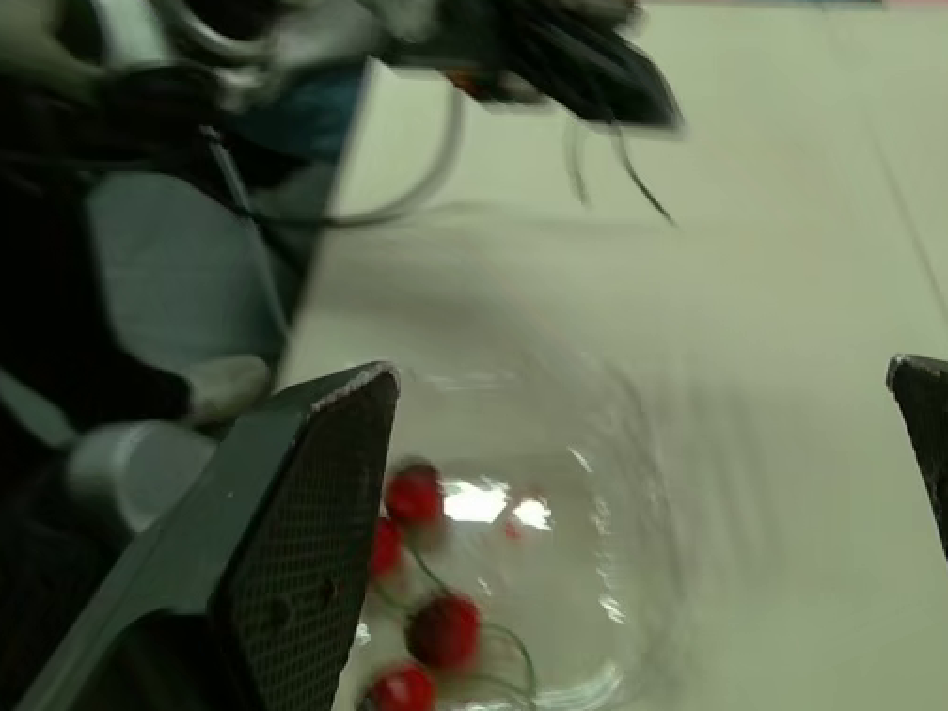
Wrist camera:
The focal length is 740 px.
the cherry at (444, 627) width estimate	30 mm
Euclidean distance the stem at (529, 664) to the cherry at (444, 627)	41 mm
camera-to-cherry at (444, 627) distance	304 mm
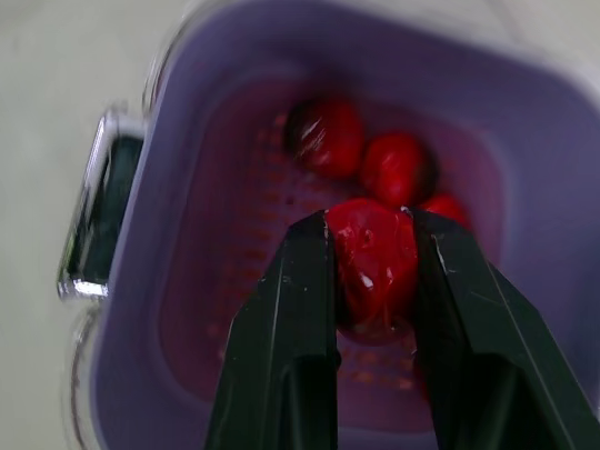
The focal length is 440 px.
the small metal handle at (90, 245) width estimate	11 mm
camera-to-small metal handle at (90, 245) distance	104 mm
